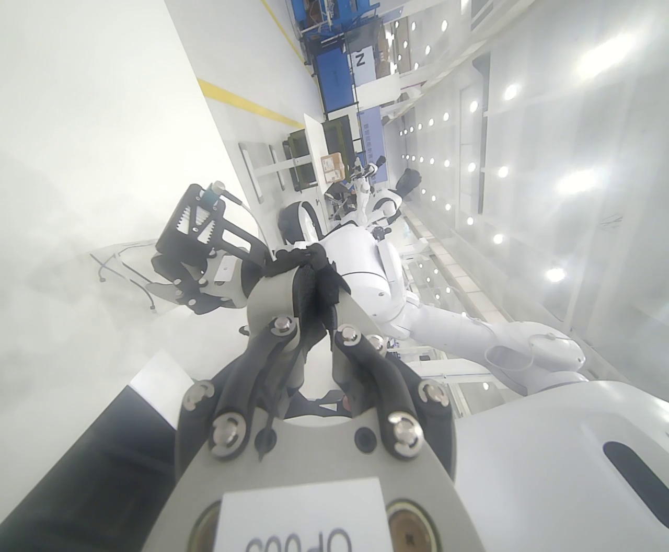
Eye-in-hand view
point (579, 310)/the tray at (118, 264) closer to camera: the tray at (118, 264)
